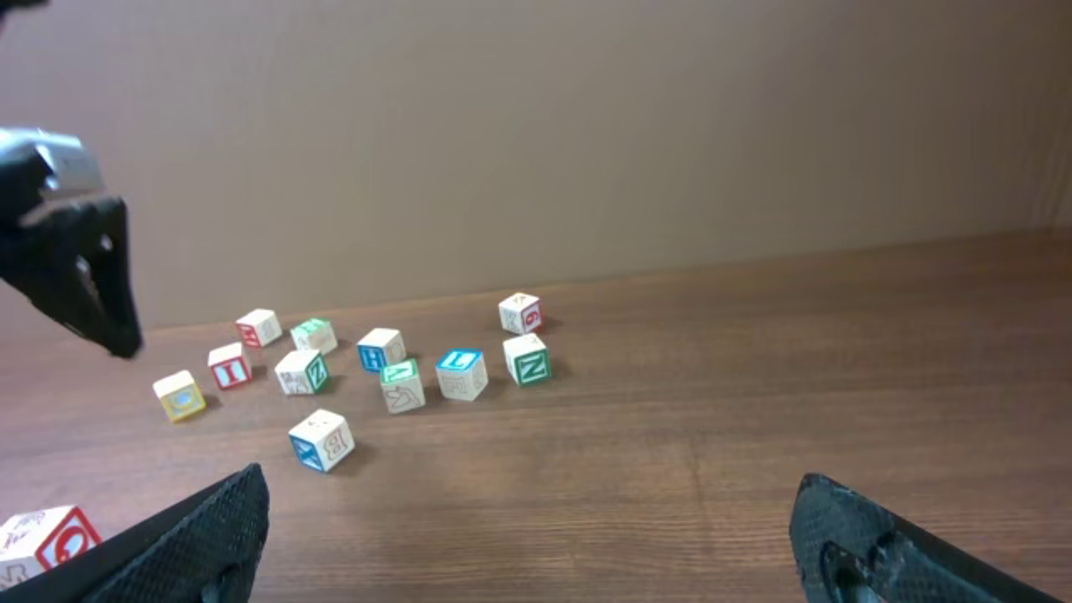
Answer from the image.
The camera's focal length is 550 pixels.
Prompt: When the wrist drifts right in the image from above the red-lettered cube located at (x=228, y=360), is it going away from or toward the green-lettered cube located at (x=526, y=350)?
Response: toward

Prompt: Which object has less sideways clearance from the picture's right border, the green-lettered cube located at (x=526, y=350) or the red-lettered cube located at (x=228, y=360)?
Response: the green-lettered cube

